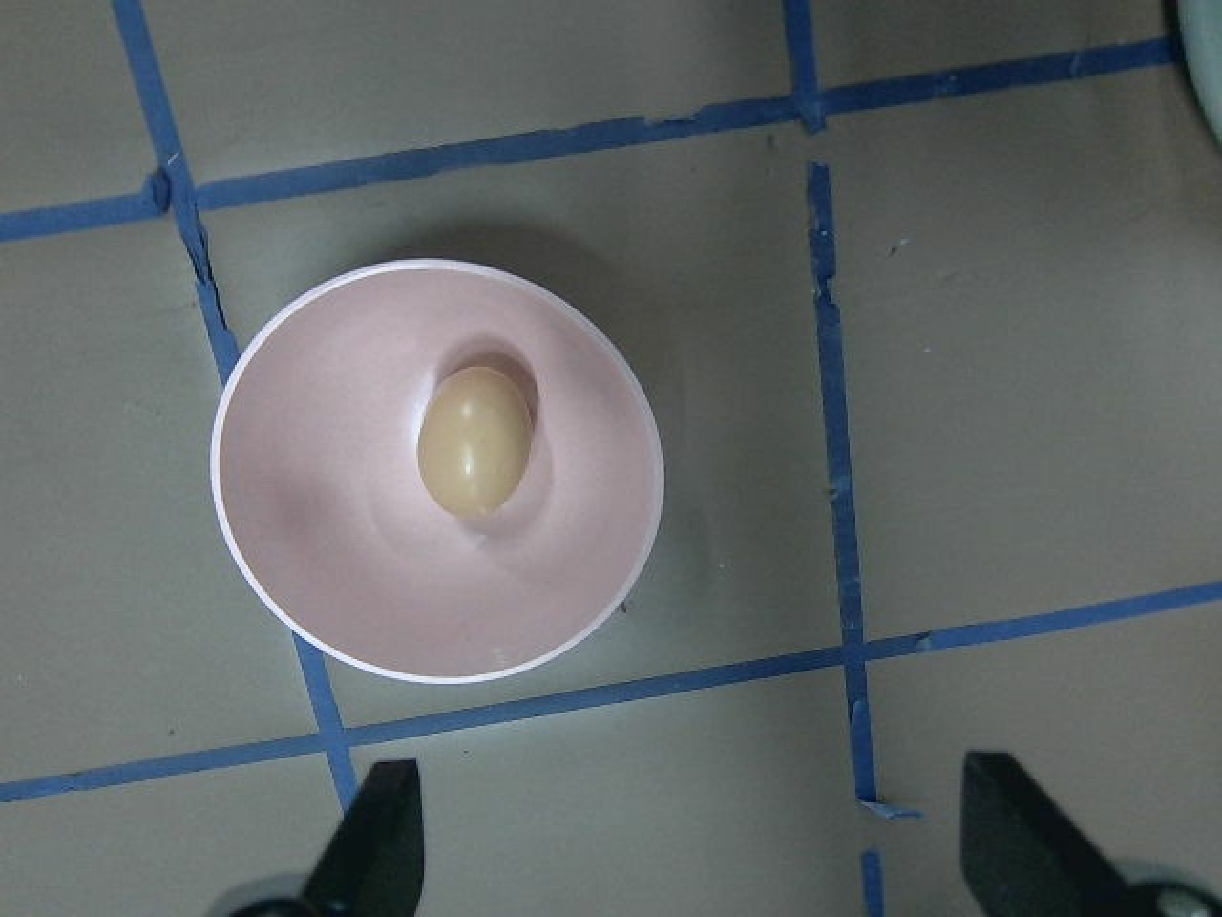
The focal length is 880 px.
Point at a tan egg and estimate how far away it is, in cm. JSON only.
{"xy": [472, 449], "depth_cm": 31.3}
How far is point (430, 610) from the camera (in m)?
0.321
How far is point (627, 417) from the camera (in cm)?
31.4
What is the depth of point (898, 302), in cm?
33.4
